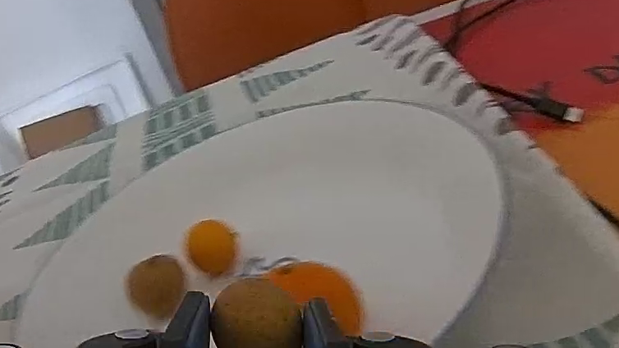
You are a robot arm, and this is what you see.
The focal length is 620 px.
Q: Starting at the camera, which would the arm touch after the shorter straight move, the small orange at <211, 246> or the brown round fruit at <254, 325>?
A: the brown round fruit
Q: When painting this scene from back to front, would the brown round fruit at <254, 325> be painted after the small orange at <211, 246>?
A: yes
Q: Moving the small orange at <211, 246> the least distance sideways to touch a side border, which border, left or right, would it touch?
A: left
